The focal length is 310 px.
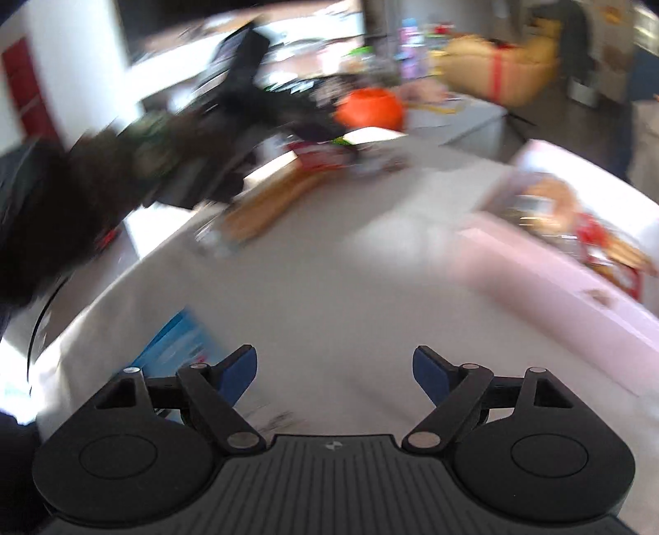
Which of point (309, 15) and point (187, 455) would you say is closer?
point (187, 455)

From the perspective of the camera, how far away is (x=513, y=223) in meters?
0.228

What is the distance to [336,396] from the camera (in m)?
0.188

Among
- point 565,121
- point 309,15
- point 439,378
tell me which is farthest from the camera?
point 565,121

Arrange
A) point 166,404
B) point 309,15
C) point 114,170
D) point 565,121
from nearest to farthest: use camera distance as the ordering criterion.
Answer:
point 166,404 → point 114,170 → point 309,15 → point 565,121

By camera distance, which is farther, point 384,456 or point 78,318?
point 78,318

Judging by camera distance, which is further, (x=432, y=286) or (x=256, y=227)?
(x=256, y=227)

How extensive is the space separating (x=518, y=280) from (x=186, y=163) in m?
0.267

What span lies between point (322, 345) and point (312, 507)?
17.6 cm

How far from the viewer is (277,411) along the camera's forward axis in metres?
0.184

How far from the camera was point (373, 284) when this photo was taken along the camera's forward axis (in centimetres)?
24.6

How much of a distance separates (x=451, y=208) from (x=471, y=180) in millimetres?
73

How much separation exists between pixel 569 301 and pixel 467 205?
16.9cm

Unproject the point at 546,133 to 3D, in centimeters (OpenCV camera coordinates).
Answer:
(155.0, -106.9, 167.7)

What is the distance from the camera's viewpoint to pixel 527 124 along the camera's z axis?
5.777ft

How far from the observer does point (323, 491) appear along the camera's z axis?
0.042 meters

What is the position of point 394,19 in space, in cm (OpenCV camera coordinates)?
(54.0, -237.8, 203.7)

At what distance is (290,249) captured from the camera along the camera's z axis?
28.5 centimetres

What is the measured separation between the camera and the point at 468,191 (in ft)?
1.052

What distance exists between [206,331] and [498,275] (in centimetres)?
23.0

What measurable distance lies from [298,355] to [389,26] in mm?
3031

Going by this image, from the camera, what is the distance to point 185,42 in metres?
1.249

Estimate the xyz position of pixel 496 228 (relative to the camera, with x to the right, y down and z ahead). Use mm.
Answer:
(108, -33, 183)
